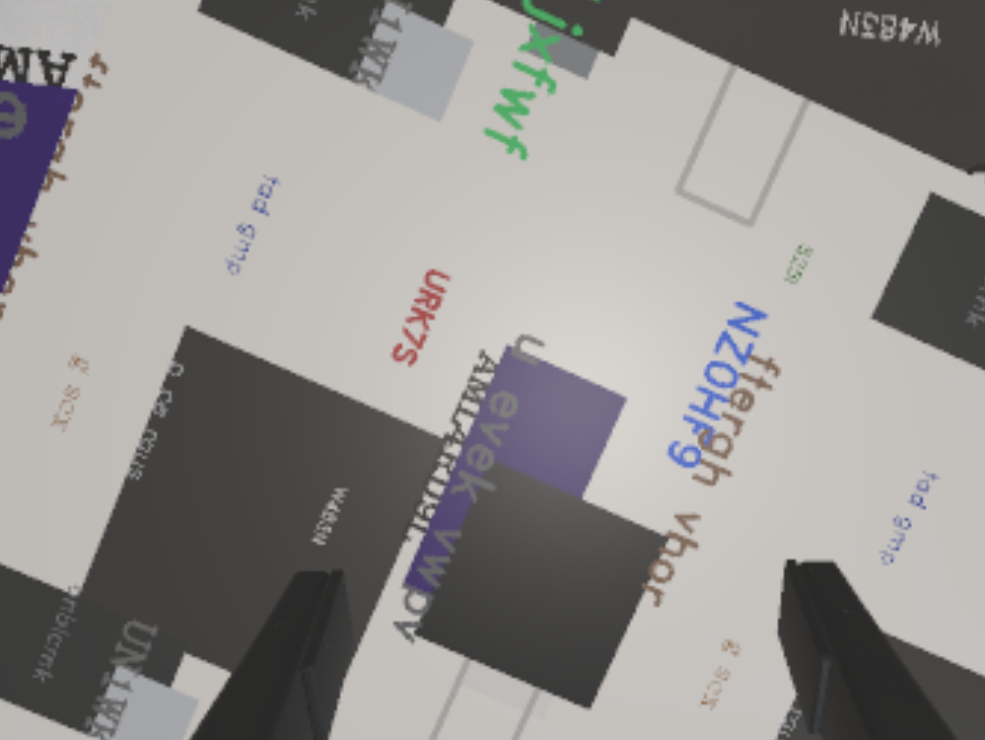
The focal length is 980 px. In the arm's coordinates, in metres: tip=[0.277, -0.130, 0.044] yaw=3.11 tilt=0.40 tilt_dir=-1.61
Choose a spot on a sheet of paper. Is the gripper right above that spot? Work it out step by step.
Sheet of paper: at (619, 469)
Where the gripper would land: (562, 546)
Error right in the picture ~ 0.012 m
Error up in the picture ~ 0.014 m
Picture right, in the arm's axes = (cos(yaw), sin(yaw)) = (cos(3.11), sin(3.11)) = (-1.000, 0.032)
Picture up, in the arm's axes = (-sin(yaw), cos(yaw)) = (-0.032, -1.000)
Move = error right * picture right + error up * picture up = 0.012 * (-1.000, 0.032) + 0.014 * (-0.032, -1.000) = (-0.012, -0.014) m
Goal = tip + move = (0.277, -0.130) + (-0.012, -0.014) = (0.265, -0.144) m
Length of the move = sqrt((-0.012)**2 + (-0.014)**2) = 0.018 m
Lined up (within 0.02 m)? 0.018 < 0.02, so yes
